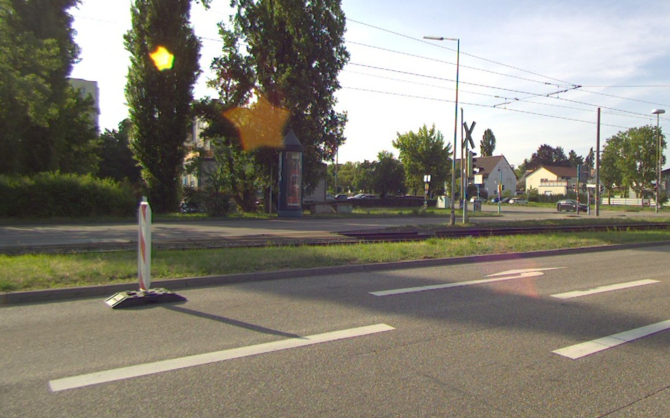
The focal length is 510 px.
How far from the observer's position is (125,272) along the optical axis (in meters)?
7.63

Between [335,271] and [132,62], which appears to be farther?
[132,62]

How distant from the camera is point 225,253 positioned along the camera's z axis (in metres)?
9.72

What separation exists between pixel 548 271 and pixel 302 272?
14.3ft

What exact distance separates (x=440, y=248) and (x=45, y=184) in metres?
21.9

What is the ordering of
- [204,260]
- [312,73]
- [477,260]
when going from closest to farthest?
[204,260]
[477,260]
[312,73]

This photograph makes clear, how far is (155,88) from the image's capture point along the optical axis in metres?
39.7

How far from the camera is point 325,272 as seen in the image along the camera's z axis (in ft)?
28.0

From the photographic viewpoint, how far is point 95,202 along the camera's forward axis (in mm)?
27133

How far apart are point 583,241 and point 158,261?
1038cm

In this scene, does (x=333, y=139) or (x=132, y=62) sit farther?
(x=333, y=139)

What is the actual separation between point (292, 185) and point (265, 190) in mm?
10735

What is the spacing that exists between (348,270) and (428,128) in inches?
2285

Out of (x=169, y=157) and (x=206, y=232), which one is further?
(x=169, y=157)

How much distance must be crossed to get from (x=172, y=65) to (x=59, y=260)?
33403 millimetres

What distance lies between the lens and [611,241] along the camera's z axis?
13320 mm

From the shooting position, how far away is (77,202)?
2667 centimetres

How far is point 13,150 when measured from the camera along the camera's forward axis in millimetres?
40902

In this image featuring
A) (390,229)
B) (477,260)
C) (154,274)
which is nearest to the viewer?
(154,274)

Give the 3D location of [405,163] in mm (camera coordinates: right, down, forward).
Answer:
(8998, -5524, 64461)

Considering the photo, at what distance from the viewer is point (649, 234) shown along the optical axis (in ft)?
48.9

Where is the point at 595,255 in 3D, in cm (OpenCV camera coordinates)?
(583, 102, 1093)

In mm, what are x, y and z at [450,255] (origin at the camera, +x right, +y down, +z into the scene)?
(2344, 896, 10247)
